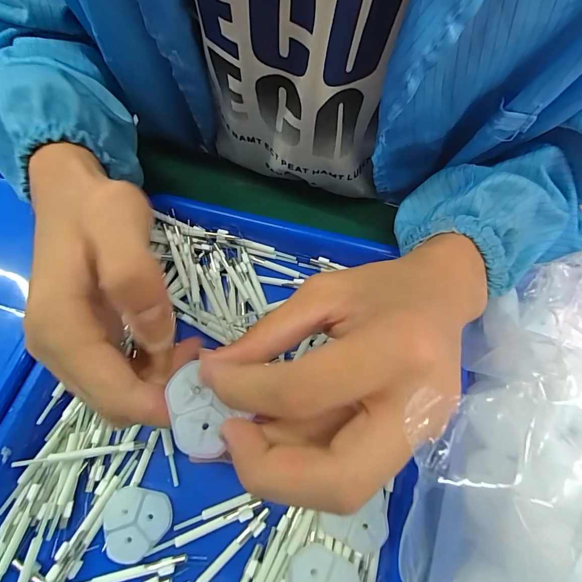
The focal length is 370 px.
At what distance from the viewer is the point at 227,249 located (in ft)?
0.924

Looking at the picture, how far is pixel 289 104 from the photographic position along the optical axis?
22.0 centimetres

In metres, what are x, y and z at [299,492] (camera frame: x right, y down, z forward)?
(0.003, 0.062, 0.114)

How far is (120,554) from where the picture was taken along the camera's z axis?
0.211m

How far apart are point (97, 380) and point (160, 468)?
11.1cm

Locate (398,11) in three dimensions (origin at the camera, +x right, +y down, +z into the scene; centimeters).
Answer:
(5.1, -13.1, 16.8)

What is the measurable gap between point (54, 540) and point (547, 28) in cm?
37.4

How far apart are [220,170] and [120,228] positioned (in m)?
0.213

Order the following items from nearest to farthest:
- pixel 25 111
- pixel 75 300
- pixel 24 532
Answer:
pixel 75 300
pixel 25 111
pixel 24 532

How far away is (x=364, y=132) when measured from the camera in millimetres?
247

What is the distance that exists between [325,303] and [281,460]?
0.224 feet

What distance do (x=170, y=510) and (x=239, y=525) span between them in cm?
4.2

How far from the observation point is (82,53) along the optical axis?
265 millimetres

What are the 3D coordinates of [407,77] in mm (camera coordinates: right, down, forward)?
(57, -104, 175)

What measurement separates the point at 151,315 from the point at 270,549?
15.8 cm

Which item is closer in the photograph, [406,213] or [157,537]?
[157,537]

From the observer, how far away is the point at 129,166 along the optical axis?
236 millimetres

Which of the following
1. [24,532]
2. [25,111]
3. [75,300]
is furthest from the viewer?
[24,532]

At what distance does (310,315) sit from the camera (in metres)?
0.164

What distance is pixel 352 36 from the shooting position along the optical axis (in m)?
0.177

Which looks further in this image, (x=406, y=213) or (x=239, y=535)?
(x=406, y=213)

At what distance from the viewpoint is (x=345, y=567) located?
0.653 feet

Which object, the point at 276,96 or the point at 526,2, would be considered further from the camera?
the point at 276,96
